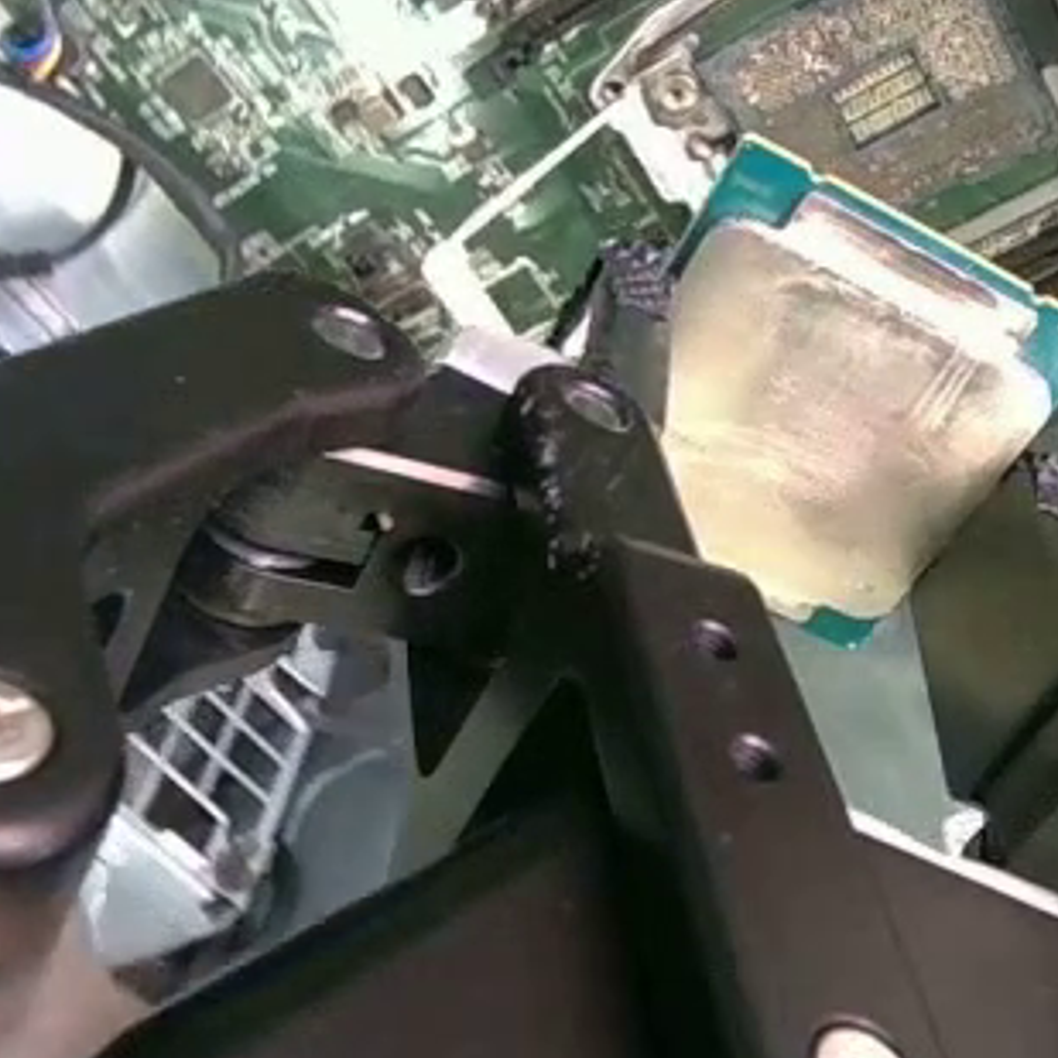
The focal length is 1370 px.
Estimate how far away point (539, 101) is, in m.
0.278
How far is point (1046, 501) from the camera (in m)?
0.146
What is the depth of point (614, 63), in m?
0.273
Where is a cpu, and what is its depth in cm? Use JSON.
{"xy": [857, 412], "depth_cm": 14.6}
